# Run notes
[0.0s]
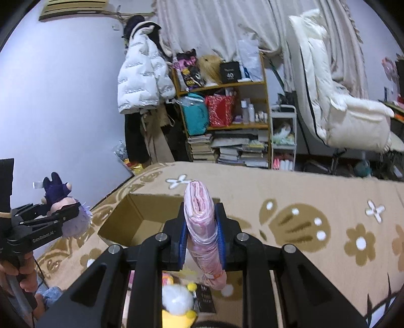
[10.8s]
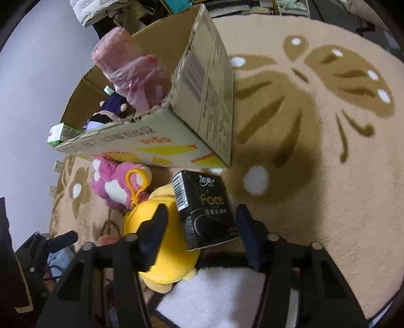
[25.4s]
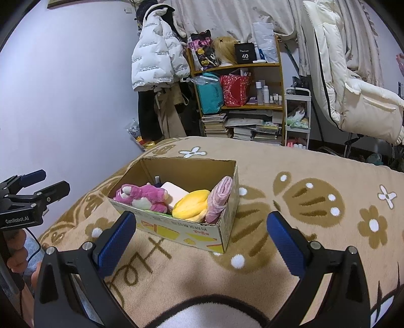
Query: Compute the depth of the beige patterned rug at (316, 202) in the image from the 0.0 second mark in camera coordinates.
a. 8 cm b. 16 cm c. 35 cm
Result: c
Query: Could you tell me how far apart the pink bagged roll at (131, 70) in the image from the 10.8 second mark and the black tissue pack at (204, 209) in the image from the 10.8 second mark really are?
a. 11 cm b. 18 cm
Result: a
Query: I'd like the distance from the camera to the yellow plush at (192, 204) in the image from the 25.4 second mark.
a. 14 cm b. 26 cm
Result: b
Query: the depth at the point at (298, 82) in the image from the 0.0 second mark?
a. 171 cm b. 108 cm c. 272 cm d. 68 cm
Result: d
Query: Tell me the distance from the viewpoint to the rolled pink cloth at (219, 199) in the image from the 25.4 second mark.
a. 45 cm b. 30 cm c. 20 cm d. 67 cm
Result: c
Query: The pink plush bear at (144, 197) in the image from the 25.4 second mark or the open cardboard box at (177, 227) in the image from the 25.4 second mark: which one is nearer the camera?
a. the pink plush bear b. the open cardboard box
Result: b
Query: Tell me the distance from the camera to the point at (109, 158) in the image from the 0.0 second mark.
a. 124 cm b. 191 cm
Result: a
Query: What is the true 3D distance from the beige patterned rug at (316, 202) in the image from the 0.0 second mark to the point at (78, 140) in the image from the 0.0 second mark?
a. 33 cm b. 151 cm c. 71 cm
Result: b
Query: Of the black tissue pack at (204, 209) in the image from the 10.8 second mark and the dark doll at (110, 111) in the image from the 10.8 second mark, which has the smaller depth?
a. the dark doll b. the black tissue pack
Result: b
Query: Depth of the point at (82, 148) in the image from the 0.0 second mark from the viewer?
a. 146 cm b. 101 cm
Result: b
